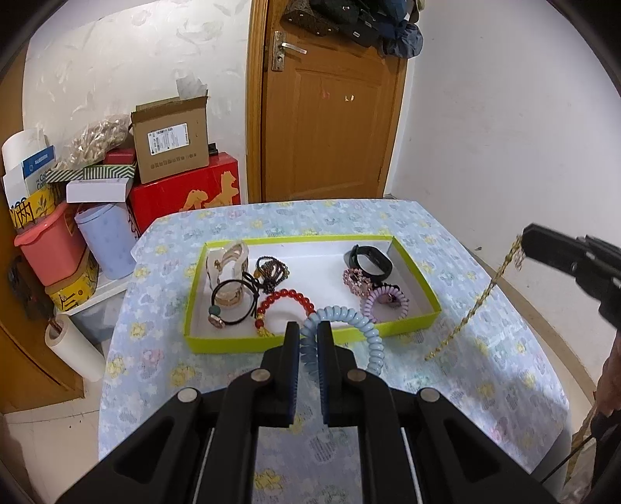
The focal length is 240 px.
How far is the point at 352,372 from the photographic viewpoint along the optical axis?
80 mm

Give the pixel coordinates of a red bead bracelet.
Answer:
[290, 294]

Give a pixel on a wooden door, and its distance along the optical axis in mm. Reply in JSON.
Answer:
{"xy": [330, 128], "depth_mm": 997}

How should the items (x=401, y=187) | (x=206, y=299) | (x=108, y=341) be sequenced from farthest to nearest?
(x=401, y=187) > (x=108, y=341) > (x=206, y=299)

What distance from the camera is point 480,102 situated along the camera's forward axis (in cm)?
74.2

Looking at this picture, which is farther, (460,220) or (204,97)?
(460,220)

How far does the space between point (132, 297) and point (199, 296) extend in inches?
4.32

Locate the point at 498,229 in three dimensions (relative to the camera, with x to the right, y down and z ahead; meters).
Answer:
(1.005, -0.193, 0.950)

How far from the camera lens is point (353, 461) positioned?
0.149 metres

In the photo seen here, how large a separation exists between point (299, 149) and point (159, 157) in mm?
616

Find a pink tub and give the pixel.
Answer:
(50,244)

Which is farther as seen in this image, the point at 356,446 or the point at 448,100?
the point at 448,100

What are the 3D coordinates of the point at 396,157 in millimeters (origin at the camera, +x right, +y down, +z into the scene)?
(584, -704, 1366)

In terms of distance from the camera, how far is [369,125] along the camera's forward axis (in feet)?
3.620

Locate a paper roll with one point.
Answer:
(71,347)

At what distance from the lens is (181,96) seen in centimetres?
51.2

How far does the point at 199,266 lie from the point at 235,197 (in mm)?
639

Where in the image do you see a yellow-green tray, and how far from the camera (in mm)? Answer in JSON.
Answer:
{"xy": [233, 343], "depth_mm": 207}

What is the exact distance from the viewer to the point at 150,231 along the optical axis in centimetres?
37.8

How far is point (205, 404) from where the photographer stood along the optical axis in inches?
2.59

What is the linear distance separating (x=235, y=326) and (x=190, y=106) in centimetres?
68.1

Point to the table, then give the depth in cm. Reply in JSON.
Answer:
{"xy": [446, 387], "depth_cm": 20.0}

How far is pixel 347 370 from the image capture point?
0.083 meters
